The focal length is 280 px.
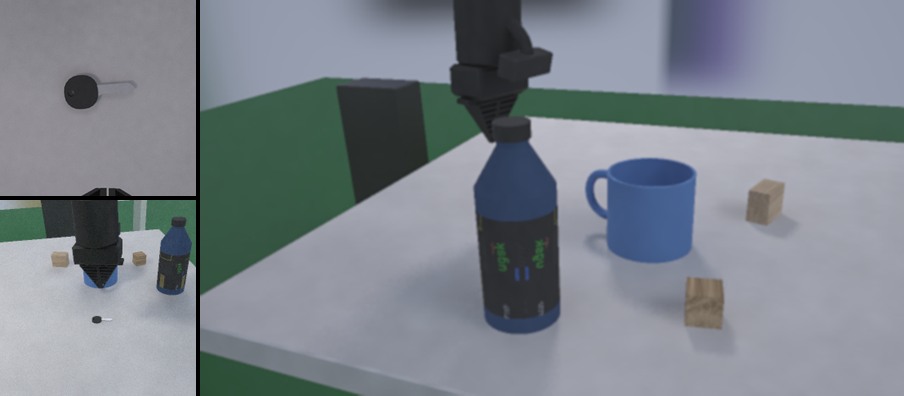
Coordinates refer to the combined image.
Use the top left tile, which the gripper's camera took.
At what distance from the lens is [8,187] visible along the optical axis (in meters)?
0.190

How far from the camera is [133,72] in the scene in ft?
0.559

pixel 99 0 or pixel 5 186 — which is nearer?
pixel 99 0

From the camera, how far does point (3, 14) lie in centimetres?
16.4

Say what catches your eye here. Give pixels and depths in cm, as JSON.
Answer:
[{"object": "key", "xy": [90, 91], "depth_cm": 17.0}]

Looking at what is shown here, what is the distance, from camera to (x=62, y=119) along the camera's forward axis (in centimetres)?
17.8

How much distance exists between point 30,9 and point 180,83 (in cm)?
10.1

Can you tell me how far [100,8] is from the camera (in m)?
0.162

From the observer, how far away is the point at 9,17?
0.164 meters

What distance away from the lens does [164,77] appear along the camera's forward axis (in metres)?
0.171

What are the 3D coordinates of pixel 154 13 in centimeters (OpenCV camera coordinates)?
(3.3, -5.0, 16.2)

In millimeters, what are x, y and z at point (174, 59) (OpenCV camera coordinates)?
(47, -23, 168)

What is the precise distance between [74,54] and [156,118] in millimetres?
66

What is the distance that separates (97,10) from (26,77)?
0.059 m

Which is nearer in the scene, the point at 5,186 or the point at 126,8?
the point at 126,8

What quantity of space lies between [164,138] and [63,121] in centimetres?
6.7

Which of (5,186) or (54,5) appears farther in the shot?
(5,186)

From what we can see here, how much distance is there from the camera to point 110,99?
175 millimetres
